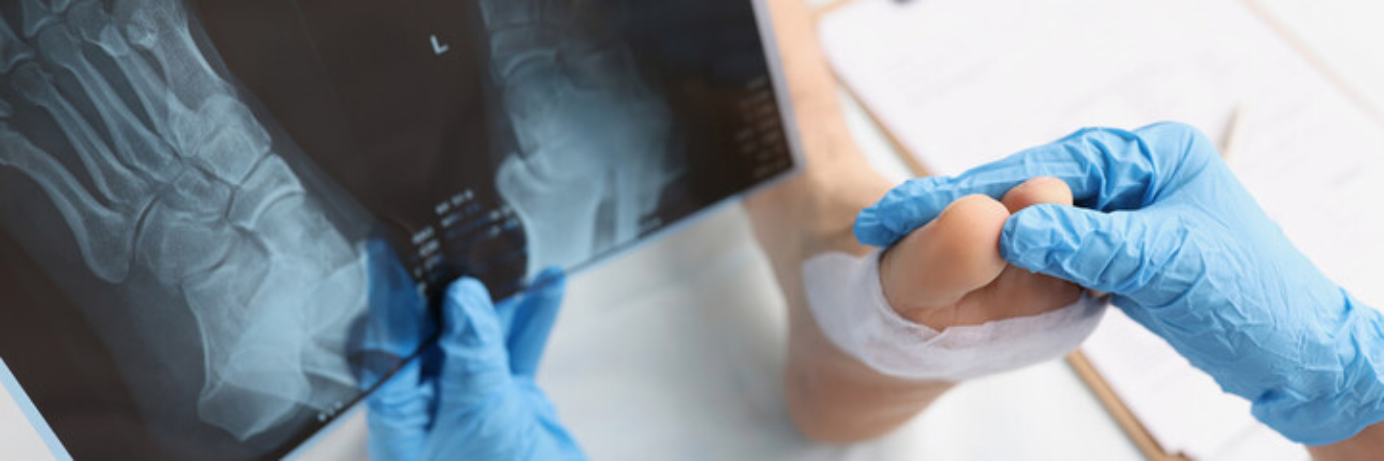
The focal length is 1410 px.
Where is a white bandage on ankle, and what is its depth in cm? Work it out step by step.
Position in the image: (922, 344)
Edges: (811, 306), (1072, 348)
Size in the image = √((1072 − 811)² + (348 − 306)²) = 264 px
Physical size ≈ 8.5 cm
Depth = focal length × physical size / size in the image = 1410 × 8.5 / 264 = 45.4 cm
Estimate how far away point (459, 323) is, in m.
0.477
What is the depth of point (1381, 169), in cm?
57.9
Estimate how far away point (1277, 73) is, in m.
0.604
